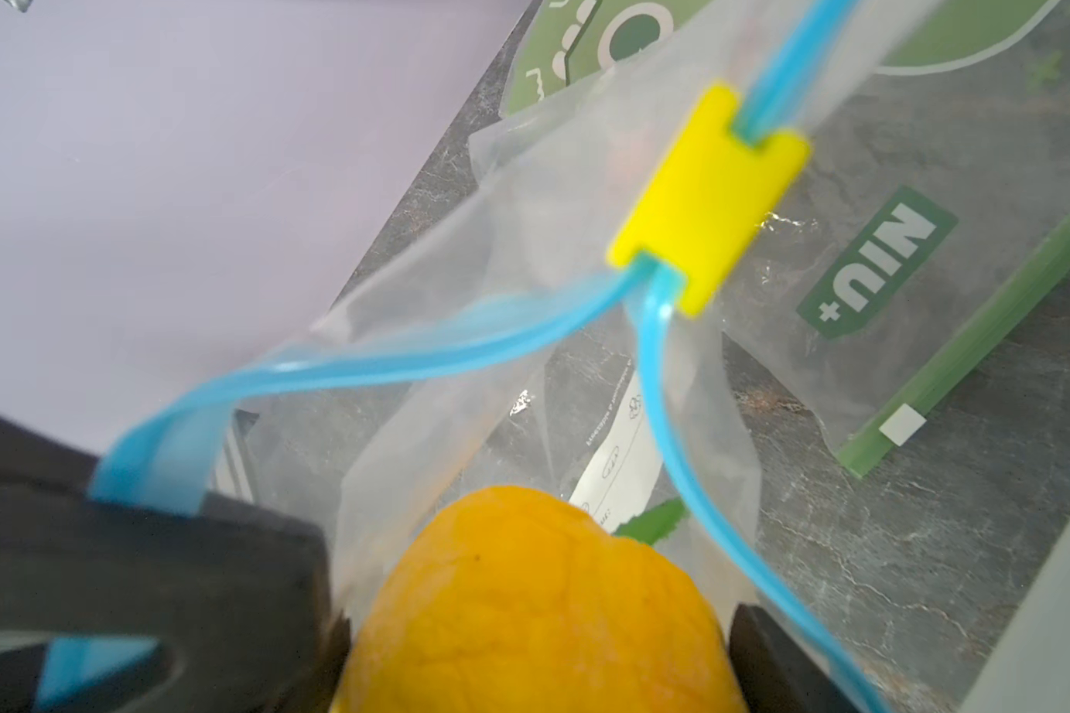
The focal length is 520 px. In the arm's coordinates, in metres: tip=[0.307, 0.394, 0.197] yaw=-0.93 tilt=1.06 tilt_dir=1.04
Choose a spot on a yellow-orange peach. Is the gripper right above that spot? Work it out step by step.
Yellow-orange peach: pixel (527, 706)
Spot straight below the gripper: (538, 642)
Error right in the picture ≈ 0.015 m, ignoring height (the point only appears left of the landing spot because of the viewpoint)
Error up in the picture ≈ -0.007 m
Picture right, in the arm's axes = (cos(yaw), sin(yaw)) = (cos(-0.93), sin(-0.93)) = (0.598, -0.802)
Picture up, in the arm's axes = (-sin(yaw), cos(yaw)) = (0.802, 0.598)
Move = error right × picture right + error up × picture up = 0.015 × (0.598, -0.802) + (-0.007) × (0.802, 0.598) = (0.003, -0.016) m
Goal = tip + move = (0.307, 0.394) + (0.003, -0.016) = (0.310, 0.378) m
Distance to move = √(0.003² + (-0.016)²) = 0.016 m
Lined up (within 0.02 m)? 0.016 < 0.02, so yes
